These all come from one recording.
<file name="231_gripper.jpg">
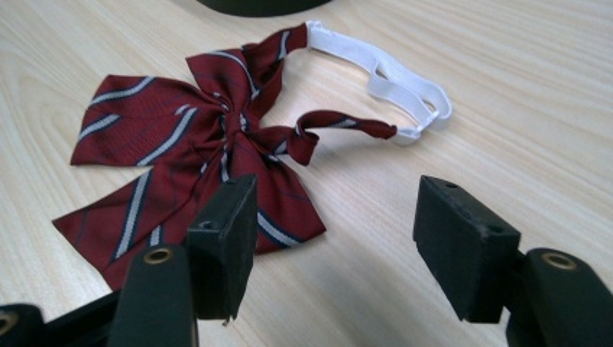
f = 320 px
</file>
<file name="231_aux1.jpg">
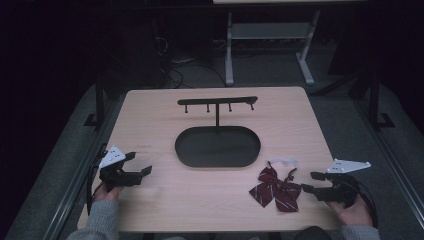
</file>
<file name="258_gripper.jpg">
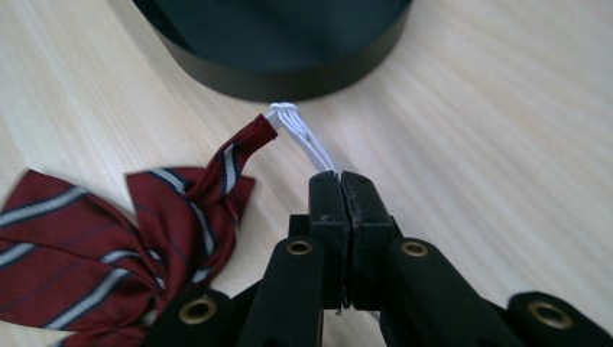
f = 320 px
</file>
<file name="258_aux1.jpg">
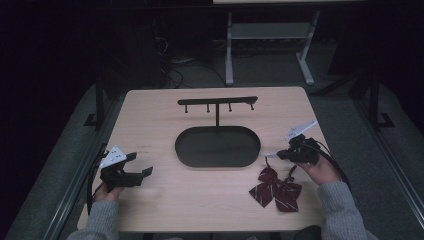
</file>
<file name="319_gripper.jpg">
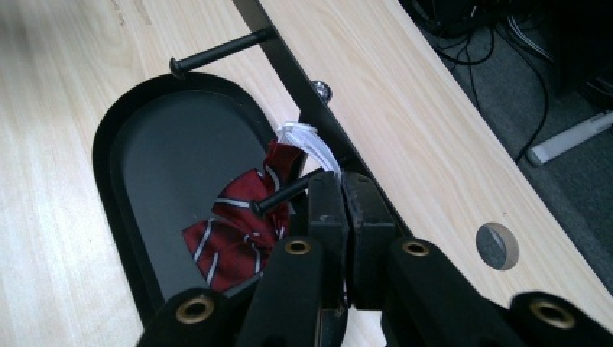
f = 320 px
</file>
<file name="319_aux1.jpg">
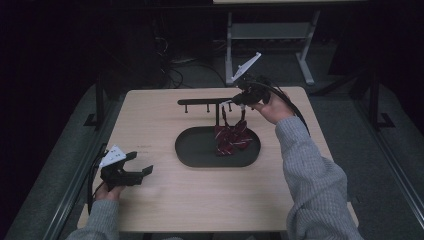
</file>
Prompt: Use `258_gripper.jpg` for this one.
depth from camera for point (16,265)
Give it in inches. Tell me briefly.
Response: The picture puts point (16,265) at a depth of 5 in.

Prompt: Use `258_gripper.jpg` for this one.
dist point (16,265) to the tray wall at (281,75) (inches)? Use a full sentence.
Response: The estimated distance from the tray wall at (281,75) to point (16,265) is 6 in.

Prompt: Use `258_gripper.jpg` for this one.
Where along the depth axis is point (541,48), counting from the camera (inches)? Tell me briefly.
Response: Along the camera's viewing axis, point (541,48) is 7 in out.

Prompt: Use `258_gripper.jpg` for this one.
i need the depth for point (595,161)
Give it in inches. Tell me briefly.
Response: The camera sees point (595,161) at a depth of 6 in.

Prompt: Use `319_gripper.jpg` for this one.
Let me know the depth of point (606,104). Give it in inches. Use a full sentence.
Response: The distance from the camera to point (606,104) comes out to 51 in.

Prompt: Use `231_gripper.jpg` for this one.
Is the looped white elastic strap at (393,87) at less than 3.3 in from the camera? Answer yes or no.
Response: No

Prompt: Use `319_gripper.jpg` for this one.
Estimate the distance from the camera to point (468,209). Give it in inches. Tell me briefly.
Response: Looking through the camera, point (468,209) is about 13 in away.

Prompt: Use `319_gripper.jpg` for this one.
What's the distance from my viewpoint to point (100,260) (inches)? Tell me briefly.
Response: Point (100,260) appears at a camera distance of 10 in.

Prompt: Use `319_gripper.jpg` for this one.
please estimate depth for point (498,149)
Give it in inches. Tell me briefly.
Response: The z-distance from the camera to point (498,149) is 14 in.

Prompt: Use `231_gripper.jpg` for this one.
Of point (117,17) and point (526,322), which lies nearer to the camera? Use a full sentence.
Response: Of point (117,17) and point (526,322), the shallower in depth is point (526,322).

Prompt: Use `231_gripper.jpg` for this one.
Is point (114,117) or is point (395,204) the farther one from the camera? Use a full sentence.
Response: Between point (114,117) and point (395,204), the one lying at greater depth is point (114,117).

